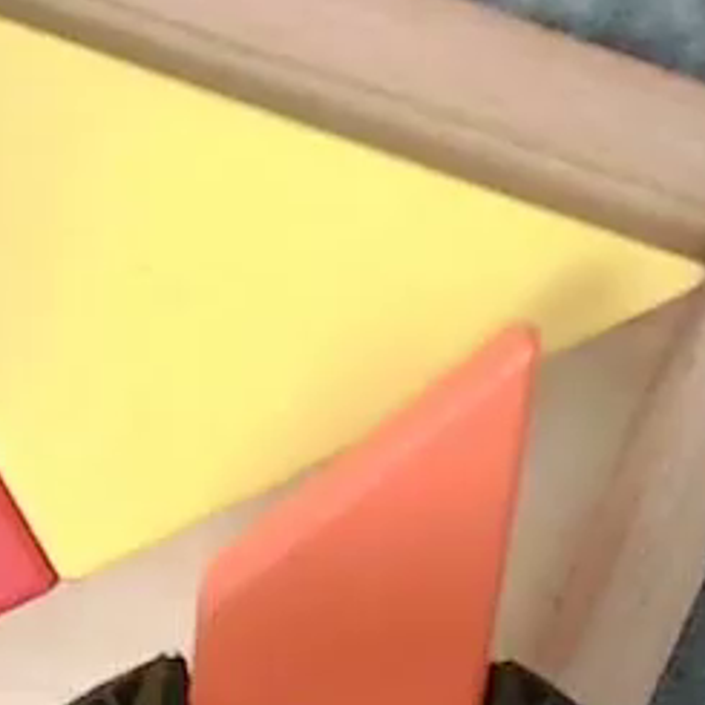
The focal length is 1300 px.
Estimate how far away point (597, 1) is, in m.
0.12
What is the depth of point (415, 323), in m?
0.13
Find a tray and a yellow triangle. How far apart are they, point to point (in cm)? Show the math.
Tray: pixel (231, 4), depth ≈ 11.8 cm
Yellow triangle: pixel (145, 274), depth ≈ 12.7 cm
Difference across the image ≈ 2.5 cm
Depth difference = 12.7 − 11.8 = 0.9 cm
Distance = √(difference across the image² + depth difference²) = √(2.5² + 0.9²) = 2.7 cm
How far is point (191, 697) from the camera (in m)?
0.12
